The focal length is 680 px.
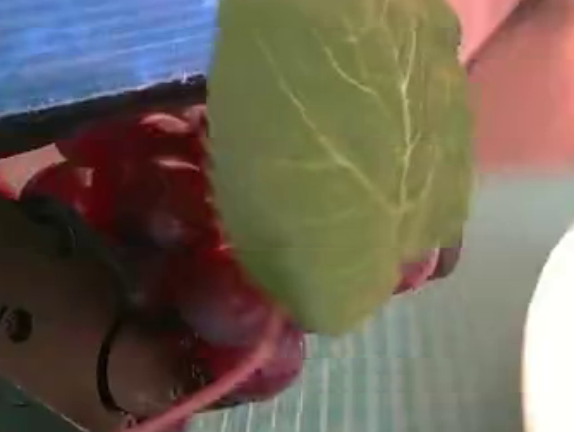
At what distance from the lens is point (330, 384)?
0.276m

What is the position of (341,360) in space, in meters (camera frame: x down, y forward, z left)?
(0.061, 0.286, -0.023)

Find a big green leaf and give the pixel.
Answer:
(341,152)

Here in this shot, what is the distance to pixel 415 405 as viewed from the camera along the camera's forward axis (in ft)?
0.865

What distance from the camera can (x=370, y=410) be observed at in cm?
26.4

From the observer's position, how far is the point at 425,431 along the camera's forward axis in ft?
0.832

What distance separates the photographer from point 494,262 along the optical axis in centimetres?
32.9

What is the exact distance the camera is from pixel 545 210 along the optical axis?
358 millimetres

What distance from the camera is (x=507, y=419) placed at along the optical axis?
25.4 centimetres

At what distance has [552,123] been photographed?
189.0cm
